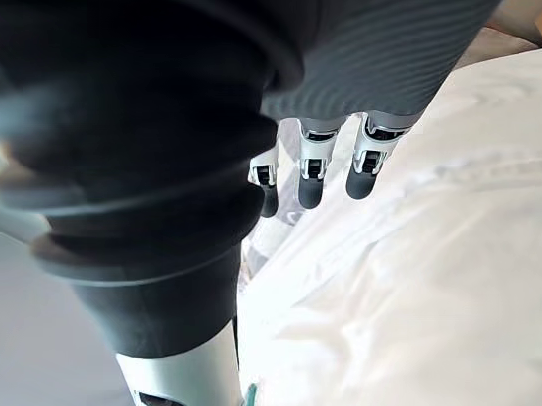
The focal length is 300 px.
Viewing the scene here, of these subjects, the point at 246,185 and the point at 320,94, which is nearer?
the point at 246,185

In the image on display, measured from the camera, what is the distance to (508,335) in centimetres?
16.5

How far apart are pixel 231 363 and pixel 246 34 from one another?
73 millimetres

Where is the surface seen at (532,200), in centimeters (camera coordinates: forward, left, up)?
(21.5, -18.9, 0.2)

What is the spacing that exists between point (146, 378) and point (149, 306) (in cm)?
2.1

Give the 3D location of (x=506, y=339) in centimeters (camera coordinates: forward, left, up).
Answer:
(16.4, -13.5, -7.8)

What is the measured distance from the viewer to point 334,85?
8.1 cm

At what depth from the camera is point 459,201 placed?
0.808 feet

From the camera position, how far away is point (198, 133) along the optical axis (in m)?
0.050

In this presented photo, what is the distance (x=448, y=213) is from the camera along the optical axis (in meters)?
0.244

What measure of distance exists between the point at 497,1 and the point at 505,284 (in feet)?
0.609

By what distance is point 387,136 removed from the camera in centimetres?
12.5

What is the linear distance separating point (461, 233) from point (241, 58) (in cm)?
23.7

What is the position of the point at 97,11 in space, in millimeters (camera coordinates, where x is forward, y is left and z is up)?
(41, 23, 25)

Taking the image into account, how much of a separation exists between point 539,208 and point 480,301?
0.085 metres

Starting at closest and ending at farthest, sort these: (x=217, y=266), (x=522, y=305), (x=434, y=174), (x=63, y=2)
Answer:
(x=63, y=2), (x=217, y=266), (x=522, y=305), (x=434, y=174)

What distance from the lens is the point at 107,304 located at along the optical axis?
0.184 ft

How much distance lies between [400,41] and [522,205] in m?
0.217

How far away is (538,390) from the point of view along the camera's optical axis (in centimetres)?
14.2

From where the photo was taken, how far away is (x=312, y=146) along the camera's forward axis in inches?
6.21

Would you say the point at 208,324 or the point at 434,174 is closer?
the point at 208,324

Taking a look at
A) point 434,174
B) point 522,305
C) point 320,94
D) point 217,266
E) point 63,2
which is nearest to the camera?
point 63,2

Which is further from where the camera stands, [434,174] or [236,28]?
[434,174]
